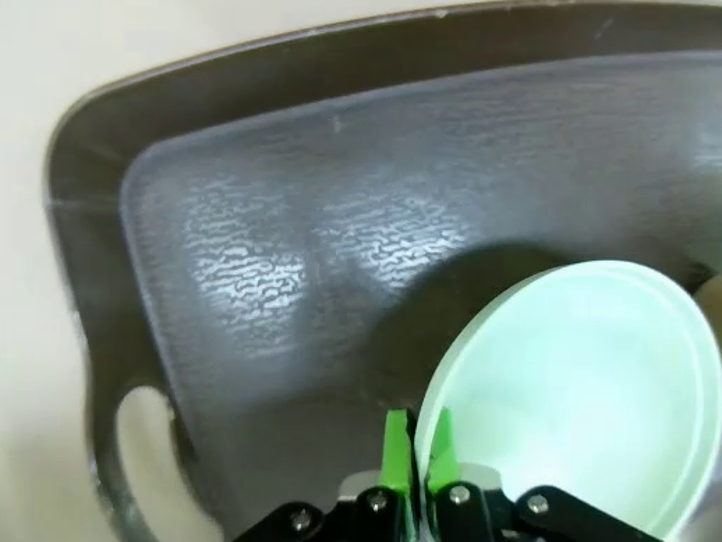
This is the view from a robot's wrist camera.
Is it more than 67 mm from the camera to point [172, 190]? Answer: Yes.
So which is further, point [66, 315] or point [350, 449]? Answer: That's point [350, 449].
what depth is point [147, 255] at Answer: The depth is 162 mm.
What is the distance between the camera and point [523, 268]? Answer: It's 196 mm away.
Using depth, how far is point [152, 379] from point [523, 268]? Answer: I get 148 mm.
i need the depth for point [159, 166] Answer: It's roughly 158 mm from the lens.
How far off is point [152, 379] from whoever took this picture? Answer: Point [152, 379] sits about 168 mm away.
